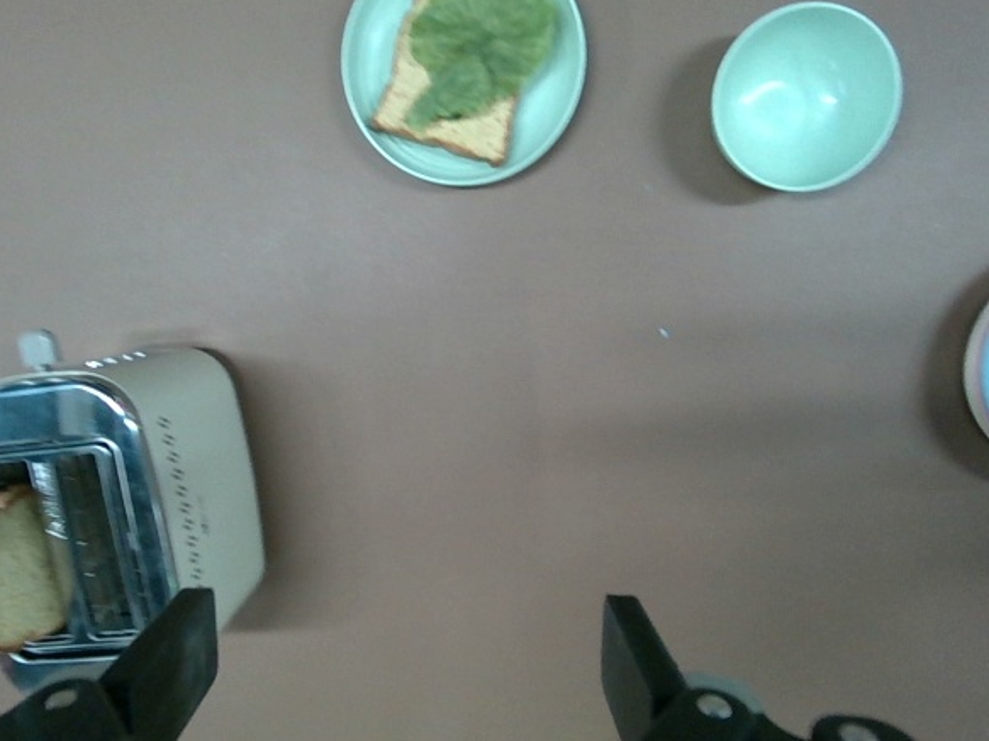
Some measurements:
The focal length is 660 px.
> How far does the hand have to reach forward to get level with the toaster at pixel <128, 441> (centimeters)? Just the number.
28.6
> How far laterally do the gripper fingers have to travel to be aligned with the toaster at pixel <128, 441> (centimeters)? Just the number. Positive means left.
+21.3
